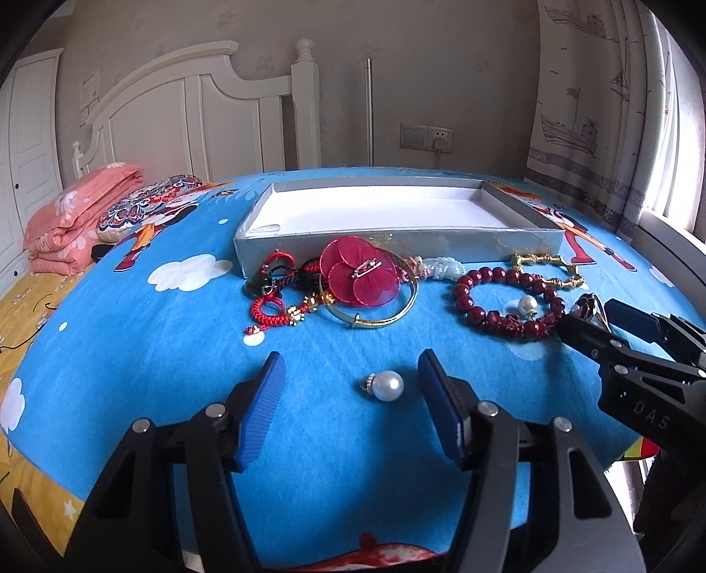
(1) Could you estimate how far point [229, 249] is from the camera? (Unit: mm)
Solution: 237 millimeters
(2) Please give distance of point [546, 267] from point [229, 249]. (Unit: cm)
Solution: 29.7 centimeters
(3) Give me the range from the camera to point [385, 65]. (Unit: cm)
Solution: 64.4 centimeters
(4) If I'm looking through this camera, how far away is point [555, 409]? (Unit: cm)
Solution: 9.8 centimeters
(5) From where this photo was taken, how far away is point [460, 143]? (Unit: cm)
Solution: 75.9 centimeters
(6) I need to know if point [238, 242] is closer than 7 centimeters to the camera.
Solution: nope
